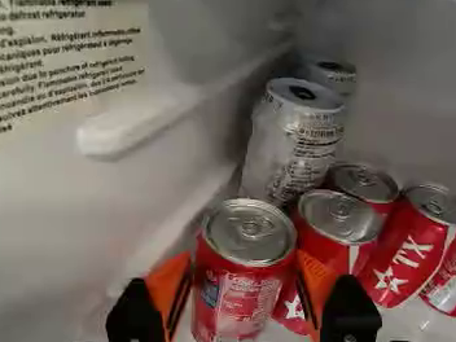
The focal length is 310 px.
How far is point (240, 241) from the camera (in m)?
0.159
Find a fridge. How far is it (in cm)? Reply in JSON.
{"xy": [48, 57], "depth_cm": 8.4}
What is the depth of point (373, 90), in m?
0.323
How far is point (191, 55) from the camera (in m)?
0.146
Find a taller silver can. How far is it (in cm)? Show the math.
Position in the image: (299, 115)
Edges: (253, 131), (335, 156)
Size in pixels = √((335 − 253)² + (156 − 131)²) = 86 px
Physical size ≈ 5.9 cm
Distance = focal length × physical size / size in pixels = 310 × 5.9 / 86 = 21.3 cm
